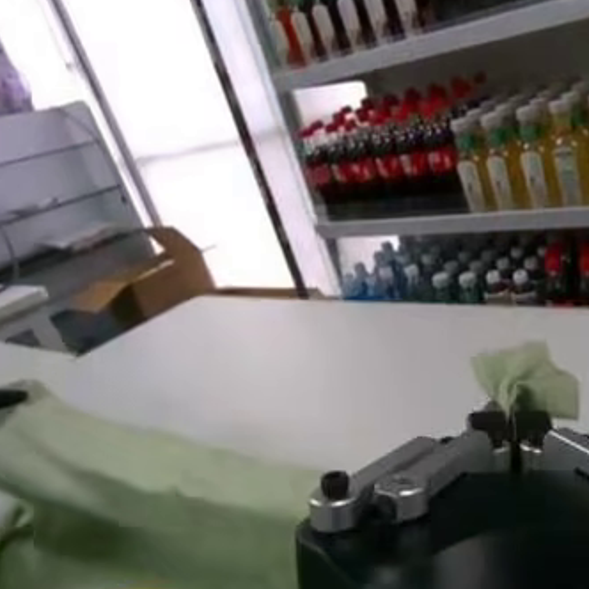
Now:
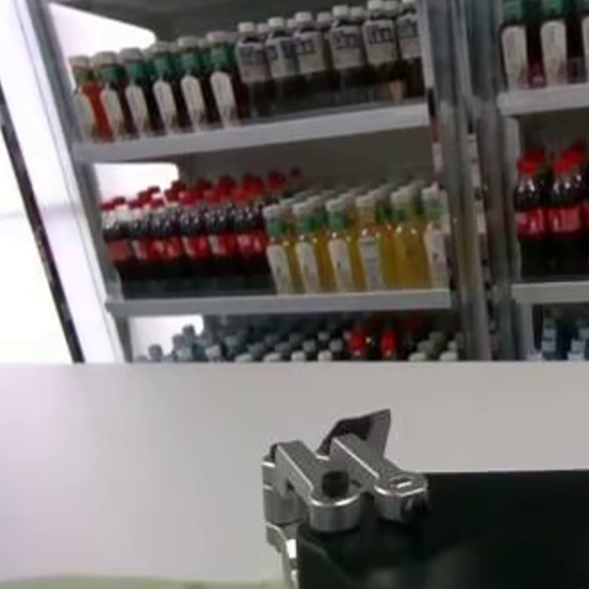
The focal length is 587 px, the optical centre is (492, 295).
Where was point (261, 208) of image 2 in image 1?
[449, 122]
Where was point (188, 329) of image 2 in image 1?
[387, 245]
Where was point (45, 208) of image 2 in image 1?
[256, 137]
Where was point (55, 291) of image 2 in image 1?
[272, 215]
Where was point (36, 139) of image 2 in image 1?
[244, 70]
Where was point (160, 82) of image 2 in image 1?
out of view
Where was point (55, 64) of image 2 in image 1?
out of view
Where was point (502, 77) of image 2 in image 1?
out of view
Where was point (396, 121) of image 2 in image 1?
out of view
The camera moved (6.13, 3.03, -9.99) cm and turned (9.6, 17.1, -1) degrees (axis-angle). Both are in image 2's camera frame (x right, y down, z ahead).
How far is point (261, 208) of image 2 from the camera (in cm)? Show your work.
Same point in image 1: (449, 122)
Lens distortion: small
Without the rotation = (449, 122) rotated by (-9.6, -17.1, 1) degrees = (270, 215)
Disparity in x = 270 - 261 = 9 px, too small to triangulate
Estimated depth: about 126.9 cm
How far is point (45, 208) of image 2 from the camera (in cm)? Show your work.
Same point in image 1: (256, 137)
Lens distortion: too large to triangulate
Estimated depth: about 219.4 cm
